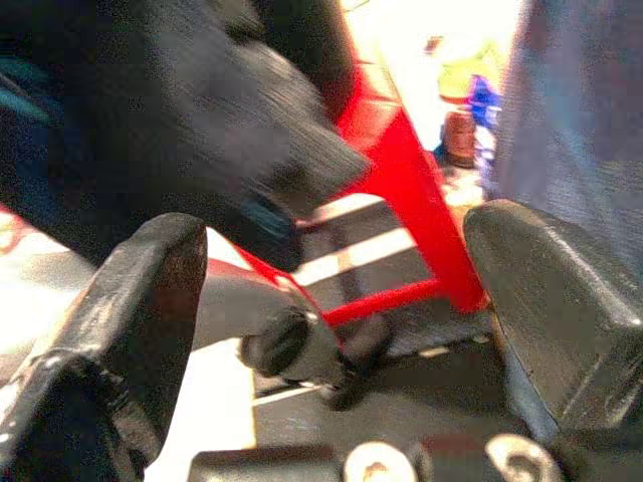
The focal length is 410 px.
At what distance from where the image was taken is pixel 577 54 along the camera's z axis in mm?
207

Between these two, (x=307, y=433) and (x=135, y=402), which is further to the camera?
(x=307, y=433)

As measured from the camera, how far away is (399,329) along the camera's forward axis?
75.7cm

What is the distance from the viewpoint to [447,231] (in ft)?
1.661

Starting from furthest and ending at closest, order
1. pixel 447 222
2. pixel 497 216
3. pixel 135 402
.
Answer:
pixel 447 222 → pixel 497 216 → pixel 135 402

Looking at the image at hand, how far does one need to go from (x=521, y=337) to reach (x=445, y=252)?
0.504m

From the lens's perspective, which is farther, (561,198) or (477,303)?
(477,303)

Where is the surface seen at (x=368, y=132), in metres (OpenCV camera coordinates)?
(0.046, -0.104, 0.397)

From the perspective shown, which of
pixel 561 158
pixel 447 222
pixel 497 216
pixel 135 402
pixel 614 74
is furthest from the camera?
pixel 447 222

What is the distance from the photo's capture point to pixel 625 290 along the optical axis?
0.061m

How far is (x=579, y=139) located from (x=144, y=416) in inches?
9.76

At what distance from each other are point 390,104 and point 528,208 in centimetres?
32.9

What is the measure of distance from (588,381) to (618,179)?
0.554 feet

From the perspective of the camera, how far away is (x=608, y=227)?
8.12 inches

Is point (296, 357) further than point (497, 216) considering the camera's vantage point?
Yes

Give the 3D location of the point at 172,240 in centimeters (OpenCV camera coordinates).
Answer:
(-2.8, 0.1, 7.6)

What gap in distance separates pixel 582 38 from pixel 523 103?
0.096 m

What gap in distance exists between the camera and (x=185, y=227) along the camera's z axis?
84mm

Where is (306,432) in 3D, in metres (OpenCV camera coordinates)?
(-0.026, 0.339, 0.698)

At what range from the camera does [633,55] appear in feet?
0.539

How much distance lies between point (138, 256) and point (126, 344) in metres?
0.017

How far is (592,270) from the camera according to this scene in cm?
6.5

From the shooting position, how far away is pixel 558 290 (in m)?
0.069
